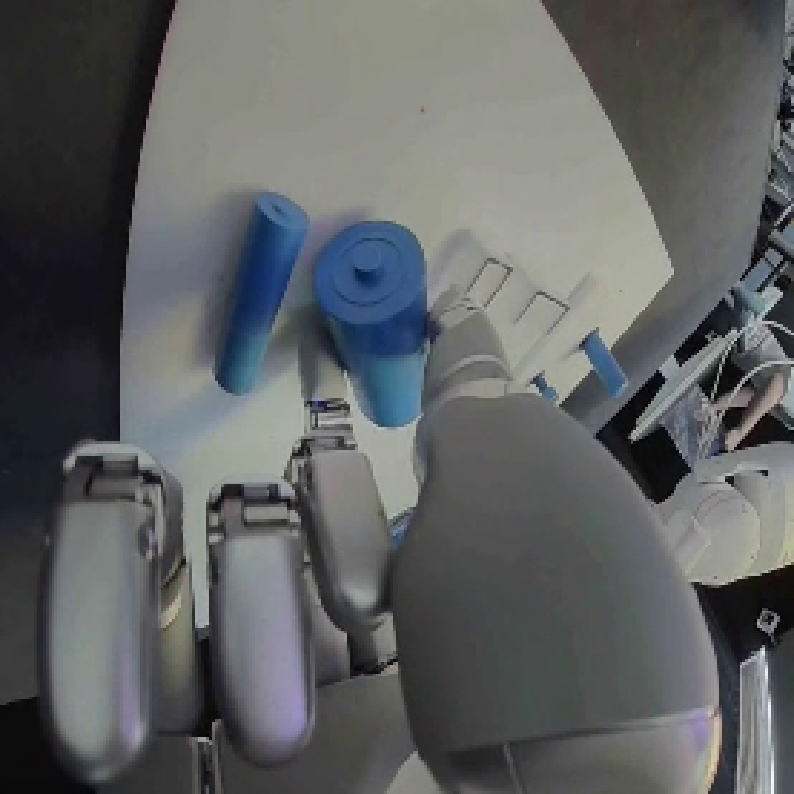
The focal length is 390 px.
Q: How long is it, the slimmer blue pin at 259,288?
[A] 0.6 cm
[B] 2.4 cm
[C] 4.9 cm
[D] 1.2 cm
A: C
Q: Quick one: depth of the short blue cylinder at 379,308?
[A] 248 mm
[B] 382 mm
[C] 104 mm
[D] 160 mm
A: C
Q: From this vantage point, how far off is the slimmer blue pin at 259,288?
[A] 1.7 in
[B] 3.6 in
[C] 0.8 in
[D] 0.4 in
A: B
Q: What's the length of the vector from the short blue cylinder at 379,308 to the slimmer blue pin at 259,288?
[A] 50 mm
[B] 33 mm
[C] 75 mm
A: B
